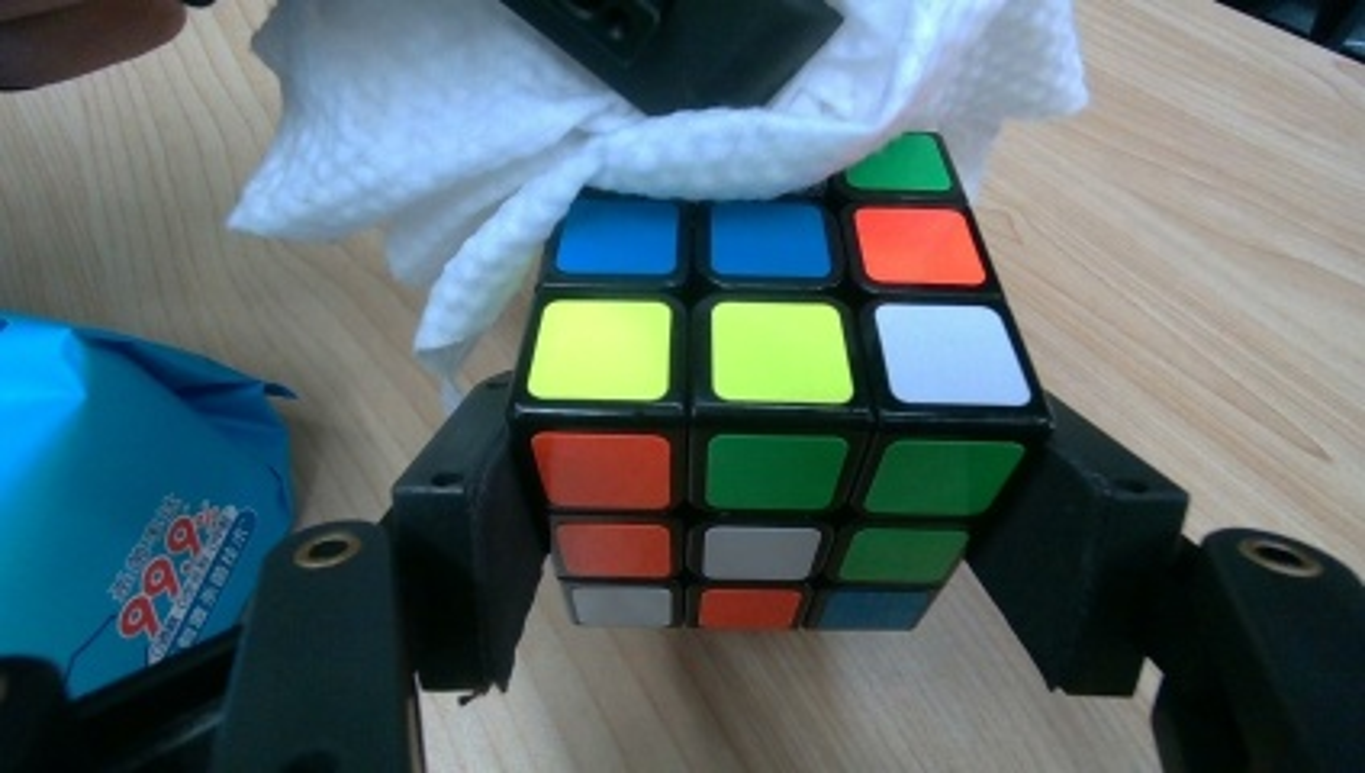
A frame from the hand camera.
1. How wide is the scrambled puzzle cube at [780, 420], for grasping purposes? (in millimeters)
That'd be about 54 millimeters.
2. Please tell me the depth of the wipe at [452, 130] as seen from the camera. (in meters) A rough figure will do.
Approximately 0.10 meters.
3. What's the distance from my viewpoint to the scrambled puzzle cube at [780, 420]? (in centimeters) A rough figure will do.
7 centimeters or so.
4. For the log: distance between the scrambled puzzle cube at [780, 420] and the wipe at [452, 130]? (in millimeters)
They're about 63 millimeters apart.
